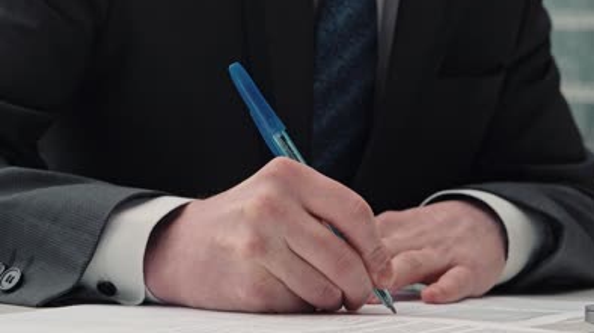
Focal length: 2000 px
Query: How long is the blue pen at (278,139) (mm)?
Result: about 140 mm
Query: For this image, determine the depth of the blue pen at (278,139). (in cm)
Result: about 96.2 cm
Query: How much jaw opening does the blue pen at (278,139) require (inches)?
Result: about 0.4 in
